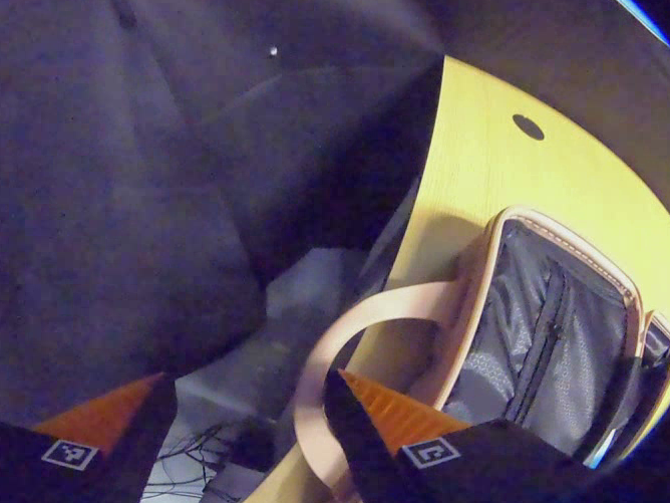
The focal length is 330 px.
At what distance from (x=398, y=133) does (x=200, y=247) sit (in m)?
0.444

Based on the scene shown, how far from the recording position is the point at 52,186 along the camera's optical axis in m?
0.202

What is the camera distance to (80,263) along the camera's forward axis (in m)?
0.264

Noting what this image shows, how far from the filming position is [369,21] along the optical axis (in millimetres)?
351

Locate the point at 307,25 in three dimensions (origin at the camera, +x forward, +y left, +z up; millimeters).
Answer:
(320, 11, 328)

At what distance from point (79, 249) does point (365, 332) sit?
29.4 centimetres

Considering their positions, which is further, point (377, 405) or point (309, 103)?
point (309, 103)

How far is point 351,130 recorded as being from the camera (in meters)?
0.539

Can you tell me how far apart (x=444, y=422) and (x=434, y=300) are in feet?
0.348

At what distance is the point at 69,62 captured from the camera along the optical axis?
0.500 ft

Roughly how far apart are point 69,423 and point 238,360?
779 mm

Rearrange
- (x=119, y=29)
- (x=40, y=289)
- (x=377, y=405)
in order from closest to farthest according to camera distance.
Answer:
(x=377, y=405), (x=119, y=29), (x=40, y=289)

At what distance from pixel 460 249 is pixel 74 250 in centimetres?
38.0

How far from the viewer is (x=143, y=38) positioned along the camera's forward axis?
0.199 metres

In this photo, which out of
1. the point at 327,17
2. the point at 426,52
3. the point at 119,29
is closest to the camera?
the point at 119,29

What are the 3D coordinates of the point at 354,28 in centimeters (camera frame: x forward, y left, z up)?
(35.4, -5.4, 35.0)

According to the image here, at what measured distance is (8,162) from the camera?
5.95 inches

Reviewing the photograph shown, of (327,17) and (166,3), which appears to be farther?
(327,17)

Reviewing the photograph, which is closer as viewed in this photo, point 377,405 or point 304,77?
point 377,405

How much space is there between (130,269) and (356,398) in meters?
0.325

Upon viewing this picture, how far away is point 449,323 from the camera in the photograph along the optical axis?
7.56 inches

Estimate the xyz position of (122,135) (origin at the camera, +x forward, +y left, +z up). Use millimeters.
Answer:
(241, 199, 130)

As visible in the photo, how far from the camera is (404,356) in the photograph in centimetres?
21.6
